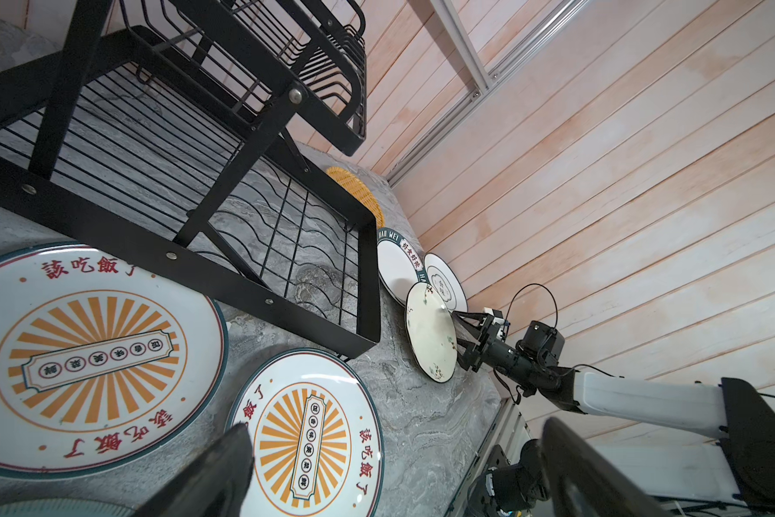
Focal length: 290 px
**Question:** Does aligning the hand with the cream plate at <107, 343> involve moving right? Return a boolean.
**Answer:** false

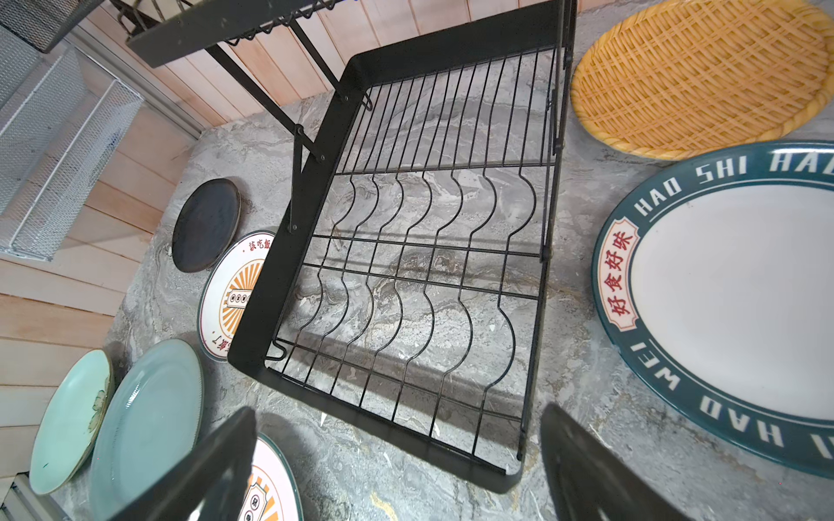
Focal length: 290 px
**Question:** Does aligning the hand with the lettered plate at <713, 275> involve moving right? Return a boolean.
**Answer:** true

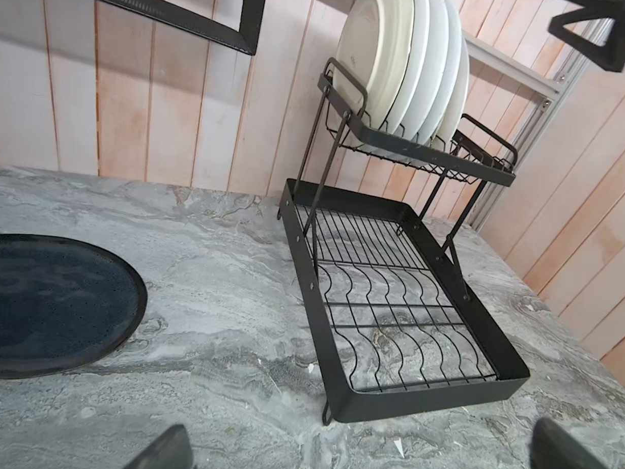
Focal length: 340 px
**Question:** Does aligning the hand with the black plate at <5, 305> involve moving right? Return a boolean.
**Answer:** false

